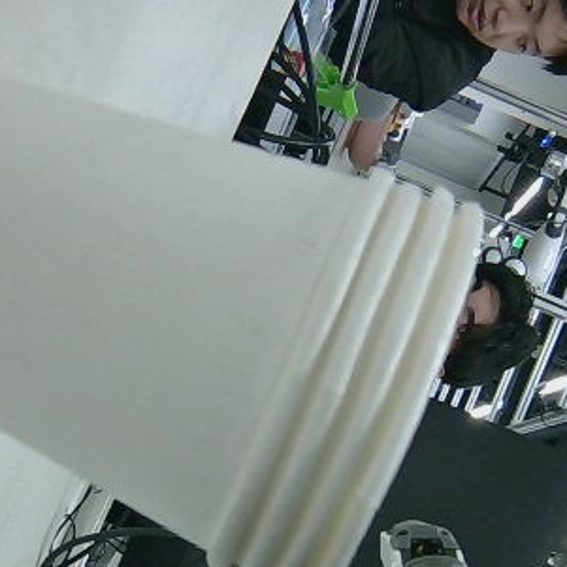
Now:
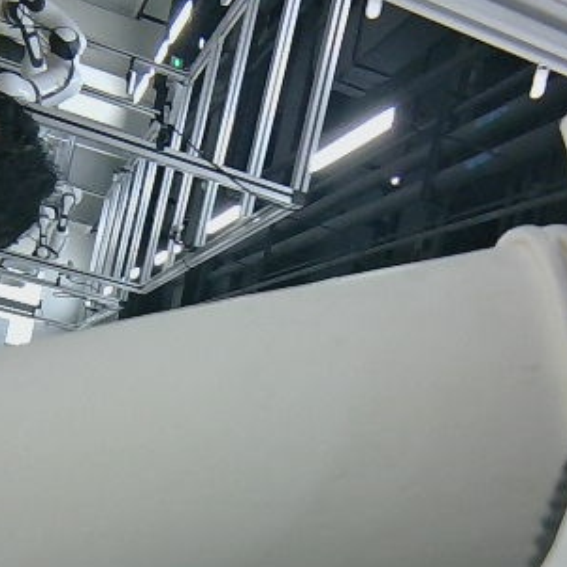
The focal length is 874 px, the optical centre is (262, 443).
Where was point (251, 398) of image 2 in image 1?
out of view
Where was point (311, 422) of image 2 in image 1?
out of view
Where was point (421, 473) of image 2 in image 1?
out of view
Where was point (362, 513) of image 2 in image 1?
out of view
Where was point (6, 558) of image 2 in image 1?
out of view
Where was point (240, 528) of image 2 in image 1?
out of view
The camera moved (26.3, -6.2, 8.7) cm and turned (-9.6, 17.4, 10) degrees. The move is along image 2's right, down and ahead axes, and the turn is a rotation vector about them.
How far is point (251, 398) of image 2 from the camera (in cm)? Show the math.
Same point in image 1: out of view, so can't triangulate
Depth by eye ≈ 11.7 cm
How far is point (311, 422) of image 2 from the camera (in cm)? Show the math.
Same point in image 1: out of view, so can't triangulate
Depth by eye ≈ 11.4 cm
